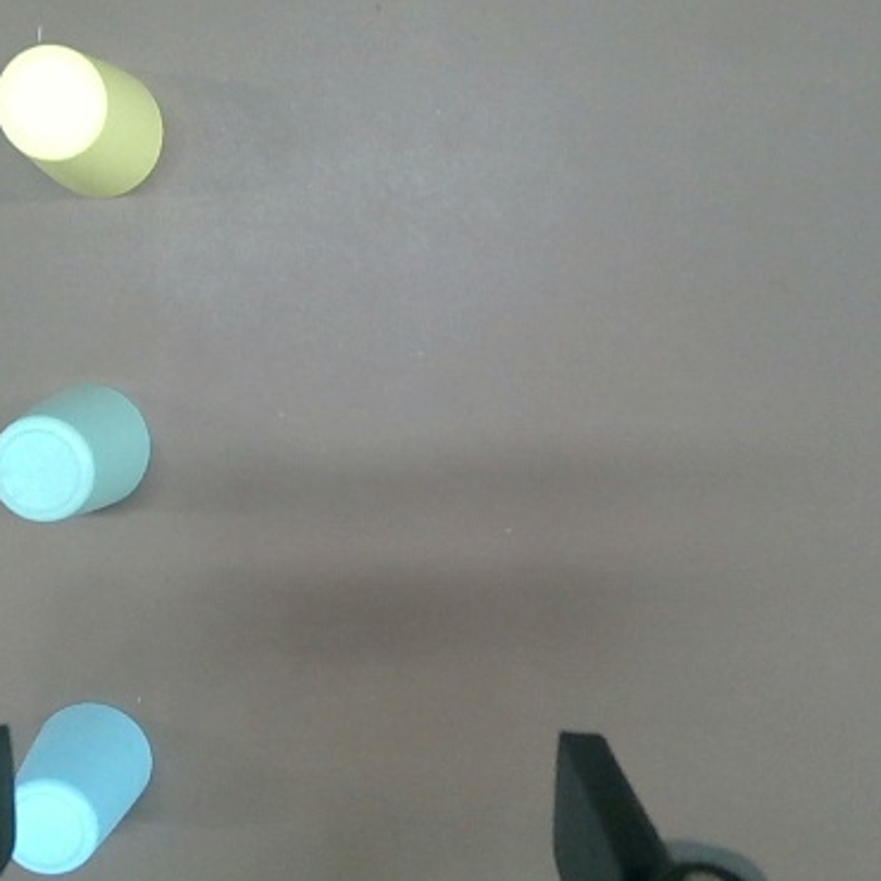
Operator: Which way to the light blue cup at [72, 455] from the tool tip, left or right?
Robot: Left.
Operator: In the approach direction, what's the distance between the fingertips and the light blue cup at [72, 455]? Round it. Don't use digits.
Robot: Thirty-two centimetres.
